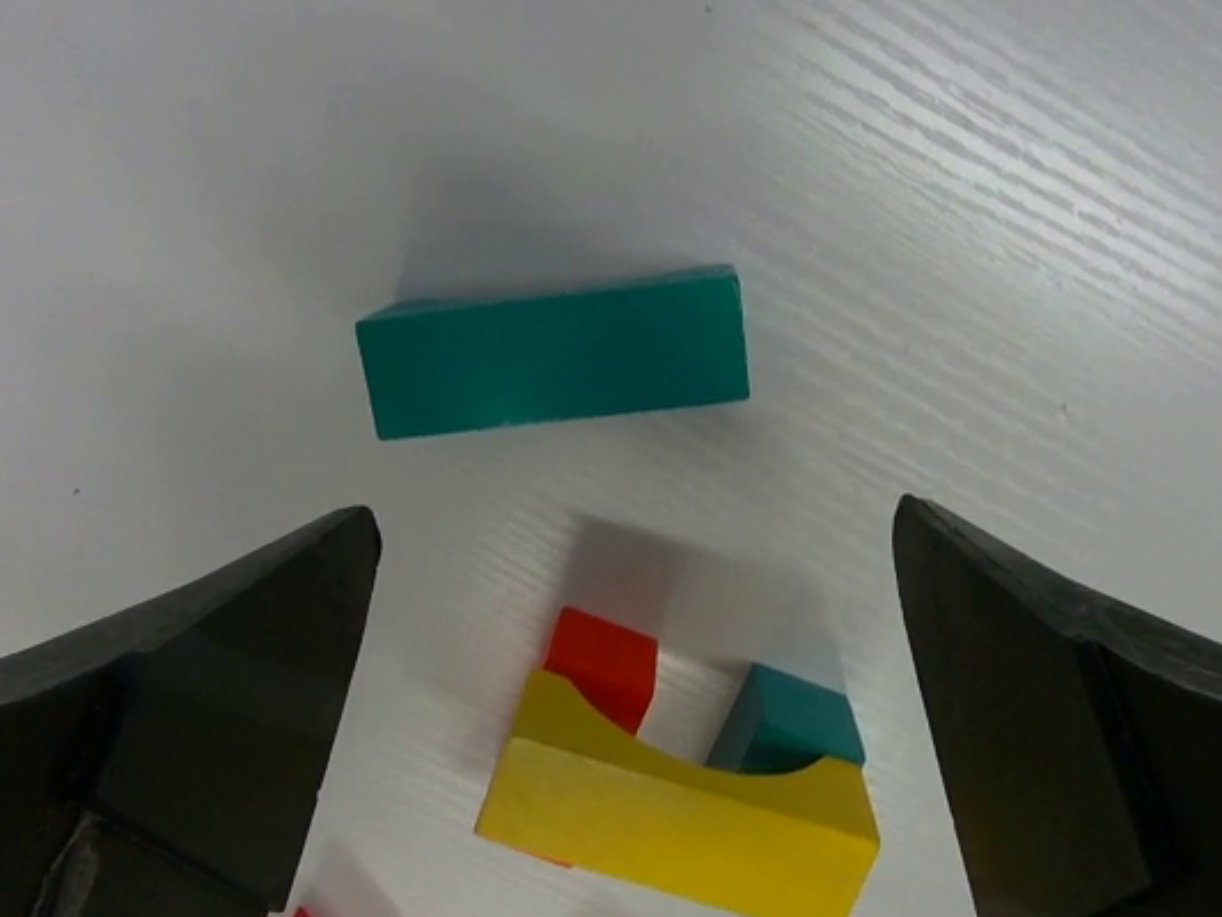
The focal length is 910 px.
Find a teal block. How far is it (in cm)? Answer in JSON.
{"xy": [652, 345], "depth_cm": 17.4}
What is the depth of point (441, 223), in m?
0.19
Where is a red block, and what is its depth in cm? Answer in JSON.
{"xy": [606, 659], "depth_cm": 20.0}
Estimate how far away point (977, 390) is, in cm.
20.1
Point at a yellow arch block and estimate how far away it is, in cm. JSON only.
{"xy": [776, 849], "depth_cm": 17.5}
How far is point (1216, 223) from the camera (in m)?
0.19
